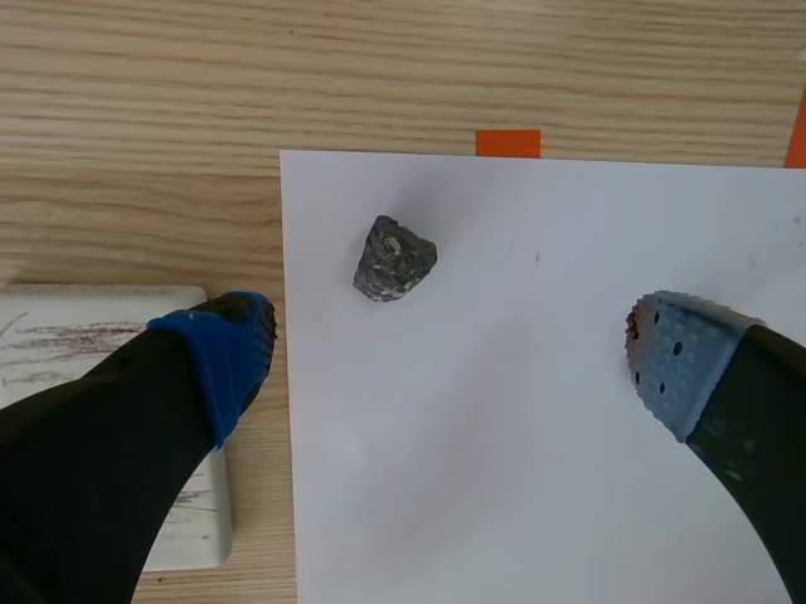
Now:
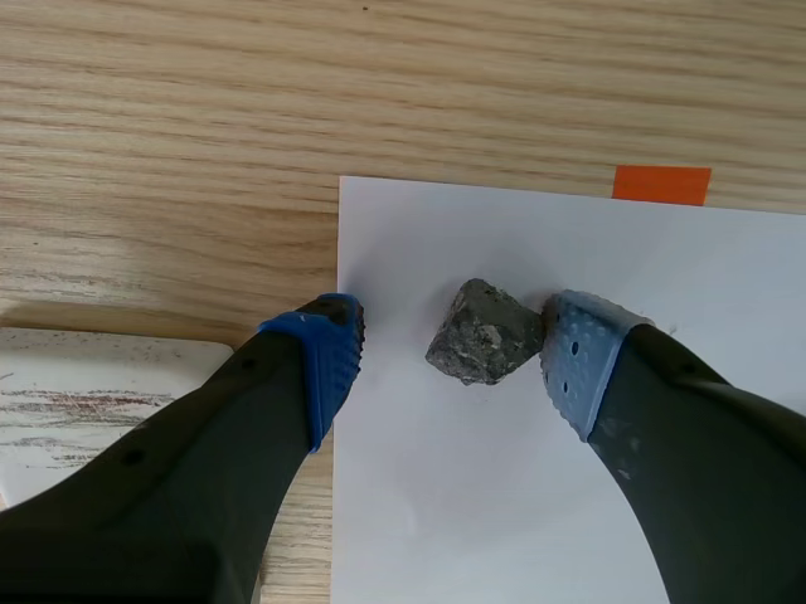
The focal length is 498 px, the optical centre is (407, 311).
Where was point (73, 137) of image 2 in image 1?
[81, 128]
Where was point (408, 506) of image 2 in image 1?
[356, 430]
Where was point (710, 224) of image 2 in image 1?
[548, 170]
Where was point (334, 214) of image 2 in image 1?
[278, 178]
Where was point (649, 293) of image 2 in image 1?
[515, 225]
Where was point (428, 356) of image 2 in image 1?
[355, 282]
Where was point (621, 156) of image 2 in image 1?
[477, 124]
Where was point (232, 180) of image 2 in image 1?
[201, 155]
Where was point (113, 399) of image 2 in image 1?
[109, 330]
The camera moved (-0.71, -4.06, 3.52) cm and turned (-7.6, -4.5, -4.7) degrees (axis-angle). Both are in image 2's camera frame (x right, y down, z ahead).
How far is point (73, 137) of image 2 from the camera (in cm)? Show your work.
Match in image 1: (81, 128)
Lens distortion: small
Corrected for the turn = (81, 128) rotated by (7.6, 4.5, 4.7) degrees = (135, 34)
Parallax in y = 34 - 137 = -103 px
Pixels from centre = 34 - 311 = -277 px
Depth = (focal length × move down - pixels from centre × move ahead) / parallax = (498 × (-4.06) - (-277) × 3.52) / (-103) = (-2021.88 - (-975.04)) / (-103) = -1046.84 / (-103) = 10.2 cm
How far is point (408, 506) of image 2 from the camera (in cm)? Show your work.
Match in image 1: (356, 430)
Lens distortion: small
Corrected for the turn = (356, 430) rotated by (7.6, 4.5, 4.7) degrees = (389, 359)
Parallax in y = 359 - 506 = -147 px
Pixels from centre = 359 - 311 = 48 px
Depth = (focal length × move down - pixels from centre × move ahead) / parallax = (498 × (-4.06) - 48 × 3.52) / (-147) = (-2021.88 - 168.96) / (-147) = -2190.84 / (-147) = 14.9 cm
